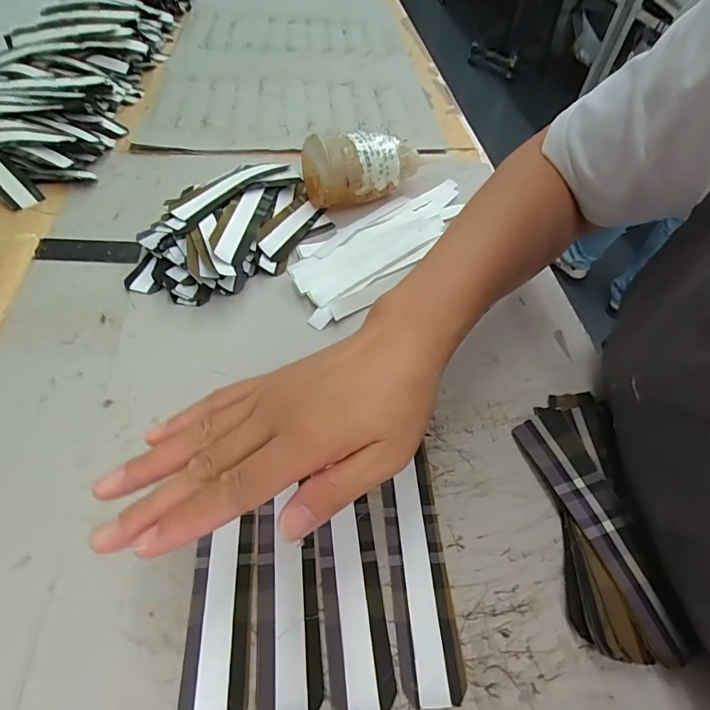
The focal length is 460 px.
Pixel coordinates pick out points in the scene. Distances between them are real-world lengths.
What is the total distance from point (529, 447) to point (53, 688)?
283 millimetres

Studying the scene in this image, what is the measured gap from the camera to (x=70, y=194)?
445mm

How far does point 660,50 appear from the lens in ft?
0.795

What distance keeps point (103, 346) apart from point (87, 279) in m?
0.081

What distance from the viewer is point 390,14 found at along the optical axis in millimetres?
775

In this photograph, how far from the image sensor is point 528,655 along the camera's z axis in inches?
9.10

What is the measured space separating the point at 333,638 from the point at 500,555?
10.3cm

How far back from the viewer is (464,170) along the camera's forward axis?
504 millimetres

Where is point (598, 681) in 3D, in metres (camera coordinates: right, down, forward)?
(0.120, 0.161, 0.225)

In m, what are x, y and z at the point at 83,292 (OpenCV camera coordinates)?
(-0.223, -0.051, 0.374)

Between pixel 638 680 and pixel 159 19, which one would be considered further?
pixel 159 19

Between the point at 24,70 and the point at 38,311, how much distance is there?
380 mm

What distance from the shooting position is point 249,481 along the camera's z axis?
7.43 inches

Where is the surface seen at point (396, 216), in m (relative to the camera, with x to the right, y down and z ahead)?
(0.040, -0.133, 0.437)

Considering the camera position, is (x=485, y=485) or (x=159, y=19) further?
(x=159, y=19)

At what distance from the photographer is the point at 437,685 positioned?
221mm

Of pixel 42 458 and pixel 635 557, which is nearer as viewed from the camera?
pixel 635 557

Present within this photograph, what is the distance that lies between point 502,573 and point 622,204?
9.20 inches

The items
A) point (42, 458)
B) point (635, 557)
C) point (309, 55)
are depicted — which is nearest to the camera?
point (635, 557)

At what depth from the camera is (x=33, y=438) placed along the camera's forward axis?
294 millimetres

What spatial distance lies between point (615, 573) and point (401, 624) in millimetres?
118

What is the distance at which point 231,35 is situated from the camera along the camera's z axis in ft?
2.500

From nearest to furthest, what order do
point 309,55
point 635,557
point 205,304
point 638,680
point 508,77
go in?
point 638,680 < point 635,557 < point 205,304 < point 309,55 < point 508,77
